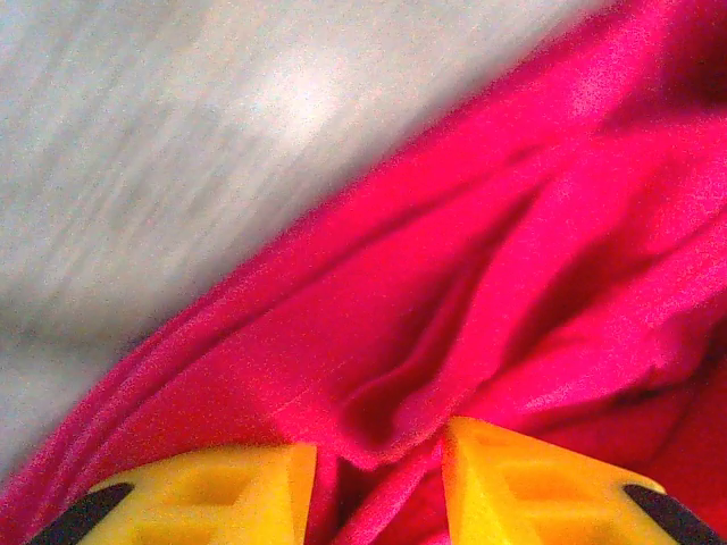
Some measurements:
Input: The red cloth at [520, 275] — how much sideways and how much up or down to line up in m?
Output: Right 0.026 meters, up 0.037 meters
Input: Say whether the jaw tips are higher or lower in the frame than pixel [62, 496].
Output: Higher
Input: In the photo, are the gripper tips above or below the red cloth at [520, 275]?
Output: Below
